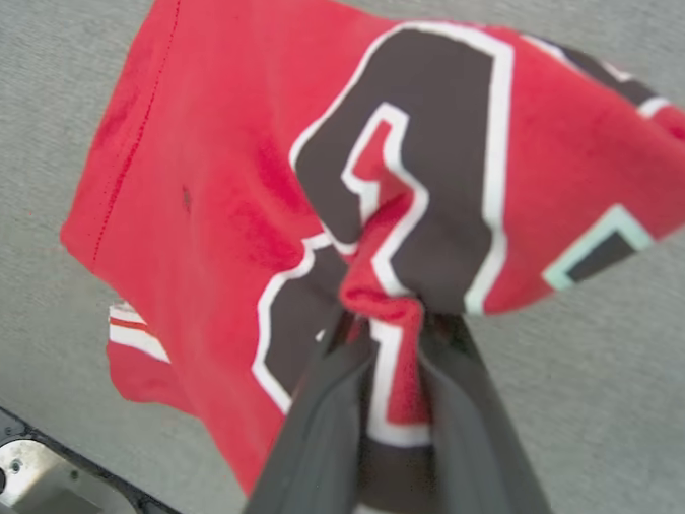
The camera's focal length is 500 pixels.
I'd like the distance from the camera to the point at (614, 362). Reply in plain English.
19.5 centimeters from the camera.

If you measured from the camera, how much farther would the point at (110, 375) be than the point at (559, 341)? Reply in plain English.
I'd say 5.1 centimeters.

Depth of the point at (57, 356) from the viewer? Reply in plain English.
Roughly 25.9 centimeters from the viewpoint.

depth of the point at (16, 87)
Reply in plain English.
It's about 25.5 centimeters away.

